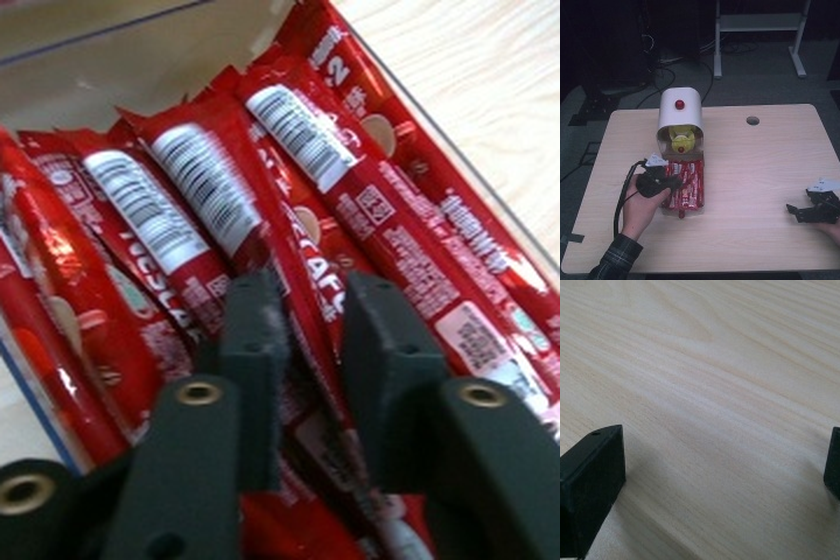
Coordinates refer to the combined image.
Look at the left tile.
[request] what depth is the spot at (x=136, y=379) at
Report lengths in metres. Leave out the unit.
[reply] 0.097
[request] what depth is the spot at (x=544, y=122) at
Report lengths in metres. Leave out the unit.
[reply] 0.269
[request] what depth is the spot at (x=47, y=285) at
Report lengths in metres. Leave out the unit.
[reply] 0.102
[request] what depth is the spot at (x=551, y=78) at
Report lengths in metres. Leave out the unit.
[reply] 0.290
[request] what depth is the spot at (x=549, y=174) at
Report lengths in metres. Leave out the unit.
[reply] 0.251
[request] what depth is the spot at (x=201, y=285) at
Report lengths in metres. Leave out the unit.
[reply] 0.111
